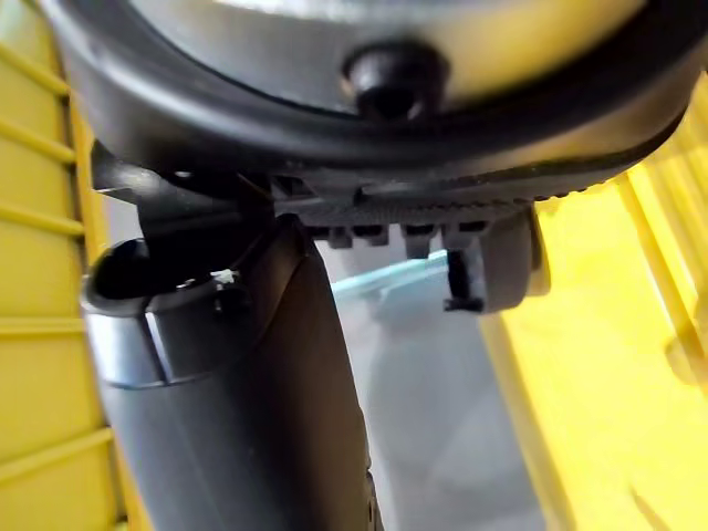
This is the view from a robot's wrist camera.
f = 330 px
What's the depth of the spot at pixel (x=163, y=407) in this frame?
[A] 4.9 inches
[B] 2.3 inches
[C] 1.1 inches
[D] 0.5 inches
B
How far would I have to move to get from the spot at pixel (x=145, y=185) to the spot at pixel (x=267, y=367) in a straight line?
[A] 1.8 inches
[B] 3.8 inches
A
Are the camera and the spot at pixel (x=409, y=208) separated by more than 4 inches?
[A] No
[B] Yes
A
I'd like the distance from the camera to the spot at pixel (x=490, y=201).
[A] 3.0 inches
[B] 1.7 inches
A
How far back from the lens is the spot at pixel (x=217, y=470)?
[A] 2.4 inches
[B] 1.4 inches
A
